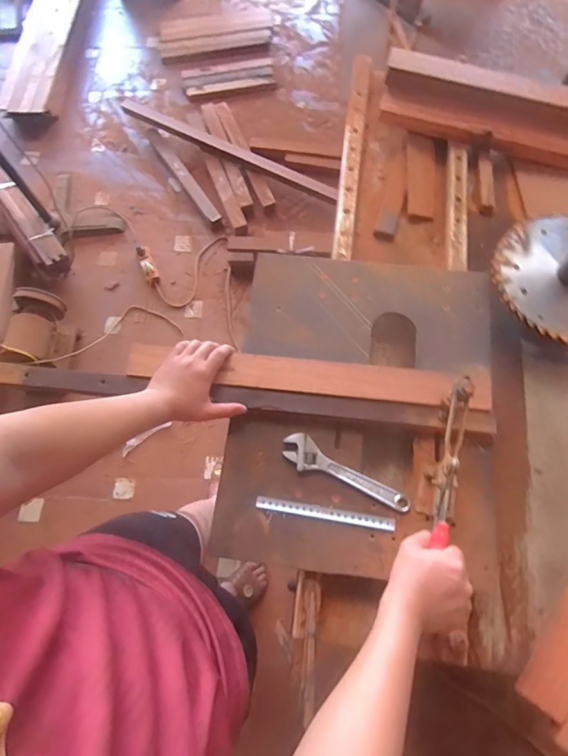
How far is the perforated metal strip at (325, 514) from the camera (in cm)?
63.8
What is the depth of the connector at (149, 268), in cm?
177.9
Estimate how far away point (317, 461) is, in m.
0.64
